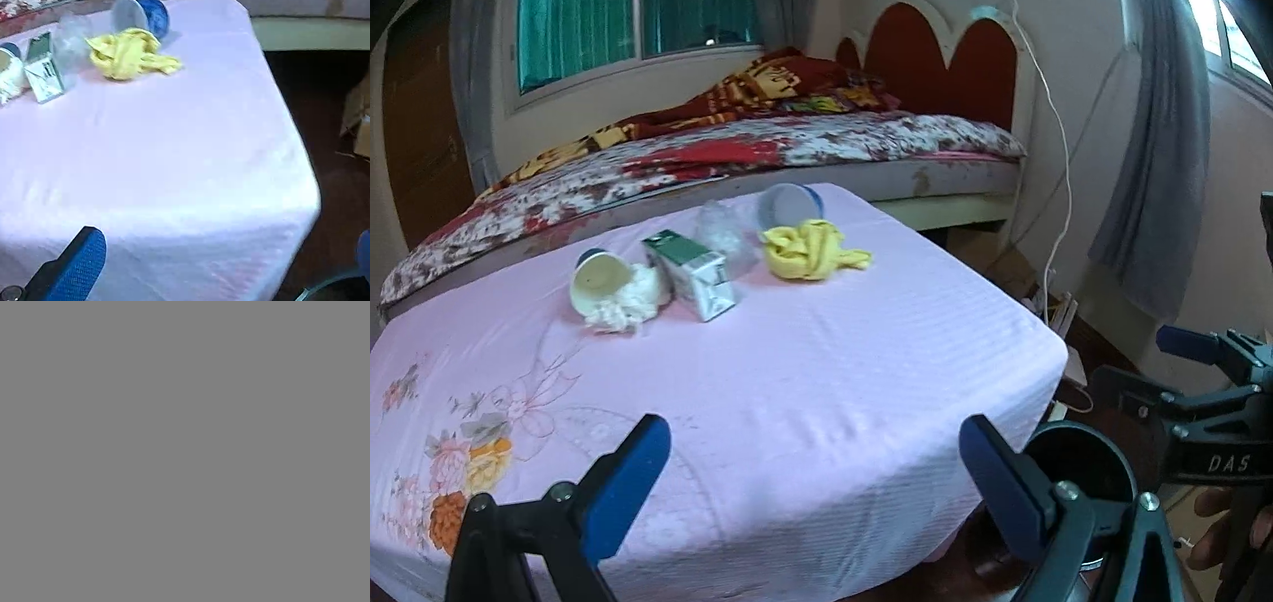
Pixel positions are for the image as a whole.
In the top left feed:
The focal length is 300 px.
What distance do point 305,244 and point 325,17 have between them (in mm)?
573

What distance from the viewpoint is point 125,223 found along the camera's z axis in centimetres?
22.4

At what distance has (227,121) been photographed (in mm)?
282

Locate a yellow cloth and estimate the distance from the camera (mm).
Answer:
(129, 56), 341 mm

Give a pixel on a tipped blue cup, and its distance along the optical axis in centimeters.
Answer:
(141, 15), 37.2 centimeters

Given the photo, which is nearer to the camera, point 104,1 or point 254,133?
point 254,133

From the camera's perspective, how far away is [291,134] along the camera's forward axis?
257mm

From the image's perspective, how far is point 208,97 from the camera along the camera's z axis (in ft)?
1.04

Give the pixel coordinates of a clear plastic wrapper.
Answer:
(72, 34)

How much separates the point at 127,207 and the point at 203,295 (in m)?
0.13

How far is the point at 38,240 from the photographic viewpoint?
0.756ft

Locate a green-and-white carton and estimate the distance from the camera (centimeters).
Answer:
[44, 71], 34.4 centimeters

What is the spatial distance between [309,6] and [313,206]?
0.63 meters

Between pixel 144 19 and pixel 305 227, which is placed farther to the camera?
pixel 144 19

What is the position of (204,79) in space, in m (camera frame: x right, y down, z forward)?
(0.022, -0.082, 0.343)

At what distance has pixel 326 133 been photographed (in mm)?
873

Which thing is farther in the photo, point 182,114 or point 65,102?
point 65,102

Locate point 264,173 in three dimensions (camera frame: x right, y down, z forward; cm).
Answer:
(6.2, 1.8, 23.0)

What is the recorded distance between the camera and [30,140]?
0.31 metres

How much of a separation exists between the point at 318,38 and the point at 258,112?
0.58 metres

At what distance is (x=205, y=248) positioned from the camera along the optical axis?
0.747 feet

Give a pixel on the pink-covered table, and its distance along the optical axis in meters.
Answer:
(139, 157), 0.265 meters
